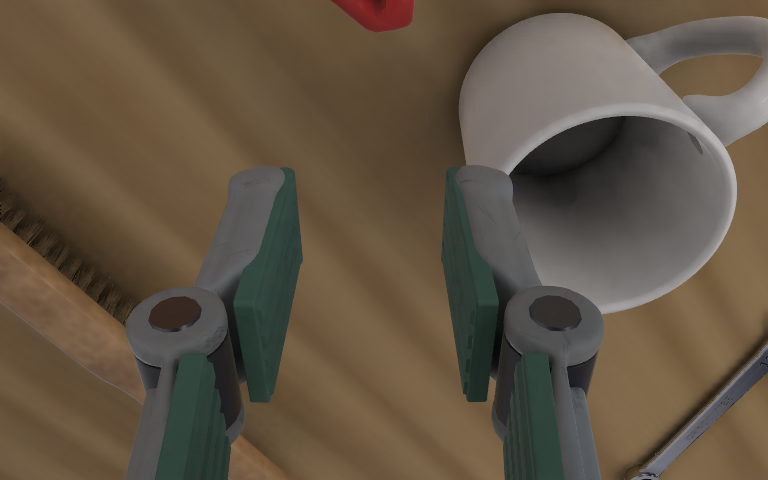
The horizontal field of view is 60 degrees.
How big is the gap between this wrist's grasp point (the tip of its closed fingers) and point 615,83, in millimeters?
109

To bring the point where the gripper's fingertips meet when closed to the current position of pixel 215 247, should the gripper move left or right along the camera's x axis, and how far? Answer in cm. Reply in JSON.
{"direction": "left", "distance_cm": 2.7}

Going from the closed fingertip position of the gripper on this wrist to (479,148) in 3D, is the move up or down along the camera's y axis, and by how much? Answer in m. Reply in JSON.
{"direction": "up", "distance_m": 0.034}

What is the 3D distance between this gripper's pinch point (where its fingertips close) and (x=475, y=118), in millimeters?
121

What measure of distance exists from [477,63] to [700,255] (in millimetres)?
112

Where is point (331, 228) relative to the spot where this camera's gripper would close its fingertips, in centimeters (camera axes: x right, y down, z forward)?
(-2.3, -0.8, 19.2)

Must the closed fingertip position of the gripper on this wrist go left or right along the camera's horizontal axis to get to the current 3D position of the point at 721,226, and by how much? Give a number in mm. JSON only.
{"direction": "right", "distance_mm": 110}

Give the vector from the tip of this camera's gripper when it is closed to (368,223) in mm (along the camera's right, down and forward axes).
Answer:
(-5, -11, 190)

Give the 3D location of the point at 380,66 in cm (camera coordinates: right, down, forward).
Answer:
(-0.1, -7.3, 28.1)

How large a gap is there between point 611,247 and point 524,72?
0.075 metres

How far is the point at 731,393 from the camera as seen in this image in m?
0.388

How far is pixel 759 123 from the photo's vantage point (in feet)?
0.662

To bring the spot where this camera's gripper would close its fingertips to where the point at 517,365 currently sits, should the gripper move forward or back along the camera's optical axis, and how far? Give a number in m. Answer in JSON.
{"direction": "back", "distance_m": 0.039}

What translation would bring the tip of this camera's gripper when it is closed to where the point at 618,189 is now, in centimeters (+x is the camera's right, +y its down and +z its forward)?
(9.8, -2.3, 13.6)

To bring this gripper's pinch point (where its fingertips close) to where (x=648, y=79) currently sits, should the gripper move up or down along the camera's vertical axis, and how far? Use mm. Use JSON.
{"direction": "up", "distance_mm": 53}

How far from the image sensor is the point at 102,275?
34.4cm

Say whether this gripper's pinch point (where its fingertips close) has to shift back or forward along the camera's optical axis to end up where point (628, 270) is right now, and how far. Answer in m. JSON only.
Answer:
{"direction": "forward", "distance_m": 0.105}

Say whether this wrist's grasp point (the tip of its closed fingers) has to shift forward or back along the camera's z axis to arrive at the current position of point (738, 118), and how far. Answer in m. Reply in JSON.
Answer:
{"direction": "forward", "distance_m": 0.065}

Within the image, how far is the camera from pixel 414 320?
1.192ft

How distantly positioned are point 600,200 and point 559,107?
90 millimetres
